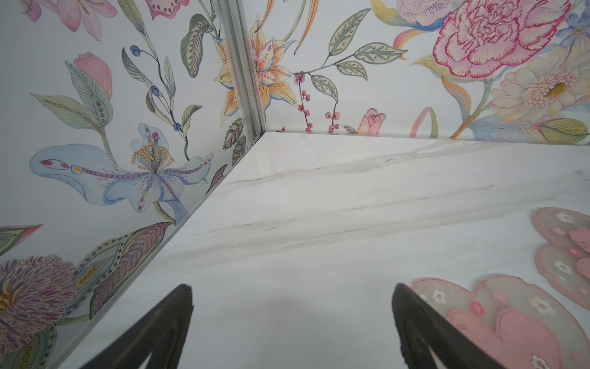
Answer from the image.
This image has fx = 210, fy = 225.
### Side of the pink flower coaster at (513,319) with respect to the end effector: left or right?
My answer: right.

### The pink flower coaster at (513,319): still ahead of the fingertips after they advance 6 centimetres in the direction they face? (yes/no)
no

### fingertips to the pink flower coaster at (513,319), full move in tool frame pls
You'd move 17.6 centimetres to the right, 7.8 centimetres down and 3.7 centimetres forward.

